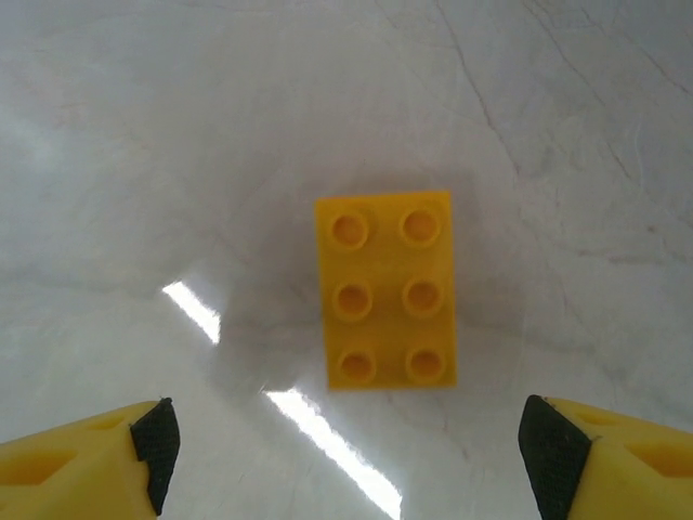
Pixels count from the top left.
Camera distance of the surface at (449, 39)? The camera sees the surface at (449, 39) at a depth of 110 mm.
What is the distance between the camera and the yellow brick at (386, 290)? The range from the camera to the yellow brick at (386, 290) is 101 mm.
Along the viewing direction, how far away is the surface at (75, 246)? In camera coordinates, the surface at (75, 246) has a depth of 125 mm.
How far back from the lens is the surface at (33, 348)? The camera sees the surface at (33, 348) at a depth of 131 mm.
distance from camera to the surface at (360, 75)? The range from the camera to the surface at (360, 75) is 113 mm.
camera to the surface at (487, 243) distance pls The distance between the lens and the surface at (487, 243) is 116 mm.
How far is it from the yellow brick at (386, 290) over to the surface at (75, 246)? The distance of the yellow brick at (386, 290) from the surface at (75, 246) is about 94 mm.
